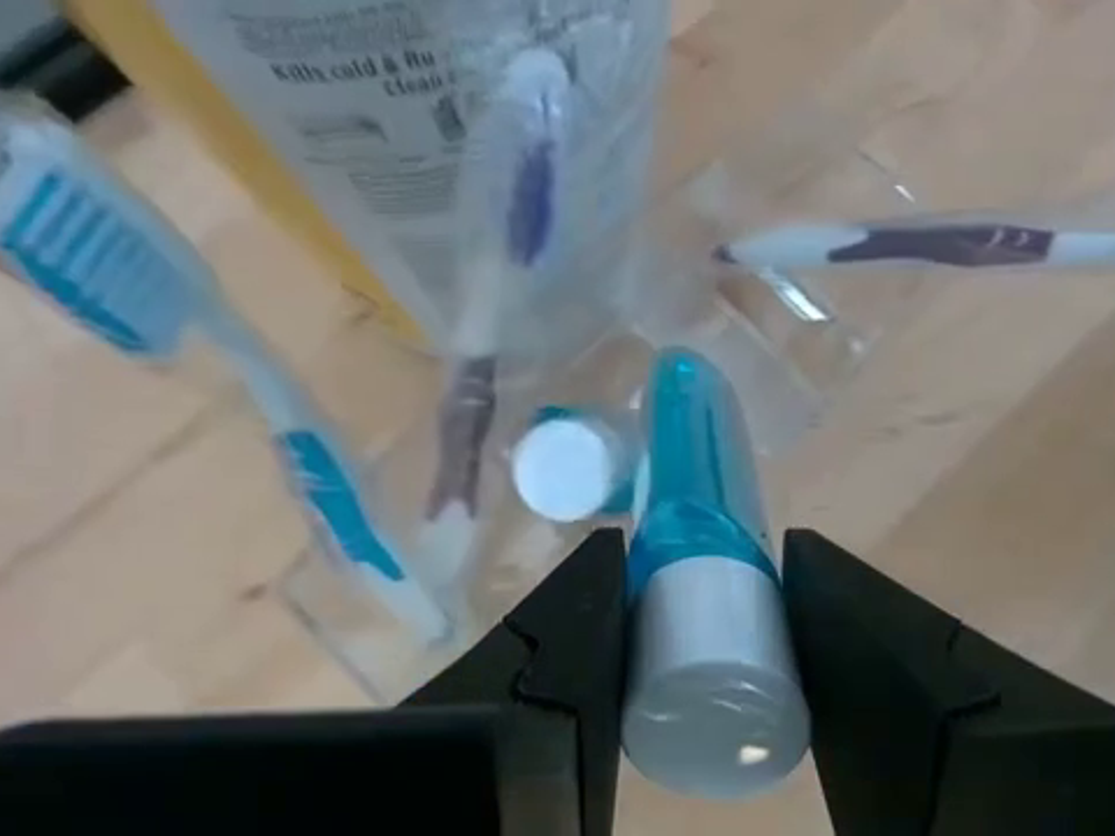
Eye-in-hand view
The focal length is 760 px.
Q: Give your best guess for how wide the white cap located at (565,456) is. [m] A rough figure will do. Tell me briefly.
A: 0.02m
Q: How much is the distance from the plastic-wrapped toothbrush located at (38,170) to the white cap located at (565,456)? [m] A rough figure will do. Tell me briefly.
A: That's roughly 0.10m.
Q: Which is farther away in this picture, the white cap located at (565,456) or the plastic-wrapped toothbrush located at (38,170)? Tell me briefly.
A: That's the white cap.
